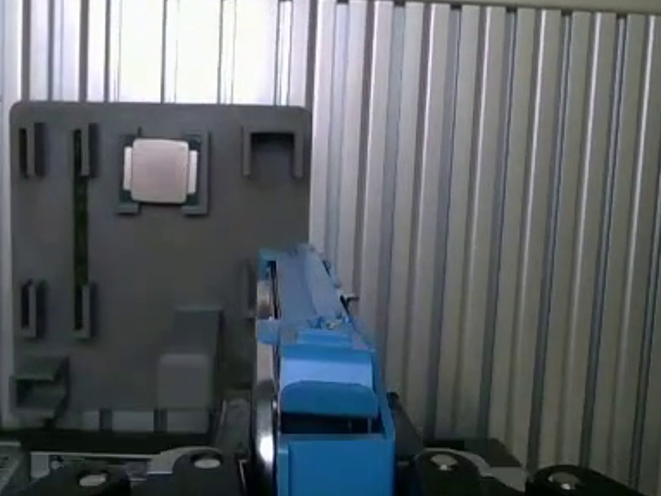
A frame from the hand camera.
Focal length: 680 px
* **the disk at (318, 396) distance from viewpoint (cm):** 13.0
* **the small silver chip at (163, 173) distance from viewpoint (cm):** 44.7
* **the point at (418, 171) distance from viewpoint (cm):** 49.6
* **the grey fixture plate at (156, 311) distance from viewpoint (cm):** 47.4
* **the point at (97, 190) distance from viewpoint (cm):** 45.4
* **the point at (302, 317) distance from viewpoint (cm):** 15.8
